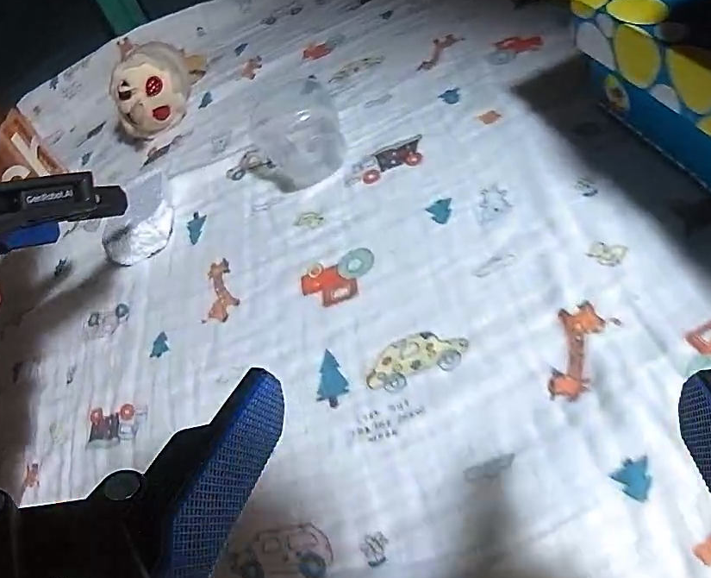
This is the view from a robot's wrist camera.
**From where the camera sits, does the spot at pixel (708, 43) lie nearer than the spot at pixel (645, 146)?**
Yes.

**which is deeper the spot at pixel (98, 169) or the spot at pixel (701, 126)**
The spot at pixel (98, 169).

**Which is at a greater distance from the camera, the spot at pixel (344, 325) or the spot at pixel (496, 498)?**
The spot at pixel (344, 325).

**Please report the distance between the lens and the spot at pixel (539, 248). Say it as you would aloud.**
Twenty-six centimetres.

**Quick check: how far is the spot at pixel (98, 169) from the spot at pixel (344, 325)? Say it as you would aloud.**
Thirty-nine centimetres.

